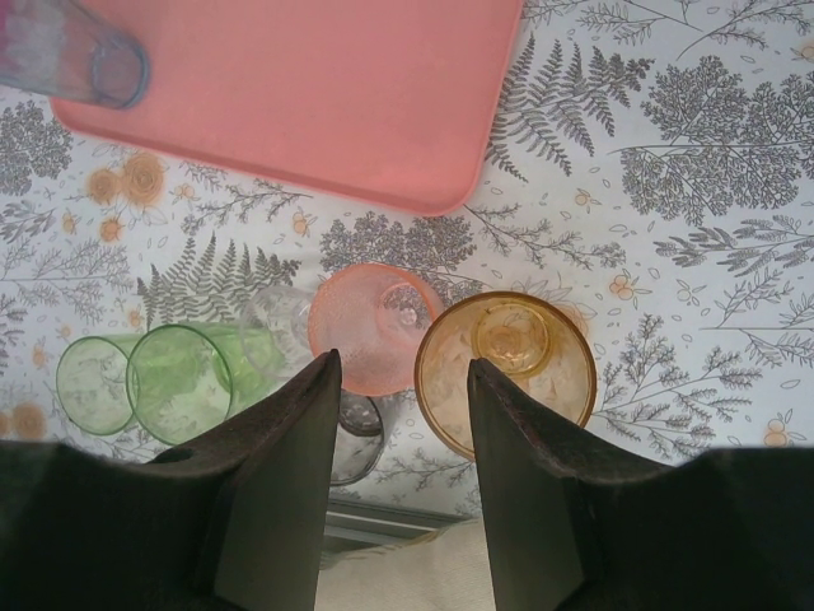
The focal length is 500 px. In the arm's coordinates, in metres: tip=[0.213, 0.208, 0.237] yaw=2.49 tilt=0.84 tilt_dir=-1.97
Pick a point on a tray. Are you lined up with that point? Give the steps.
Tray: at (351, 98)
Where the gripper would land if lowered vertically: (457, 332)
Gap right in the image ≈ -0.104 m
Gap up in the image ≈ 0.158 m
Image right, in the arm's axes = (cos(yaw), sin(yaw)) = (cos(2.49), sin(2.49)) = (-0.795, 0.606)
Image up, in the arm's axes = (-sin(yaw), cos(yaw)) = (-0.606, -0.795)
Move = gap right · image right + gap up · image up = -0.104 · (-0.795, 0.606) + 0.158 · (-0.606, -0.795) = (-0.013, -0.189) m
Goal = tip + move = (0.213, 0.208) + (-0.013, -0.189) = (0.200, 0.019) m
Distance to move = √((-0.013)² + (-0.189)²) = 0.189 m
Lined up (within 0.02 m)? 0.189 ≥ 0.02, so no
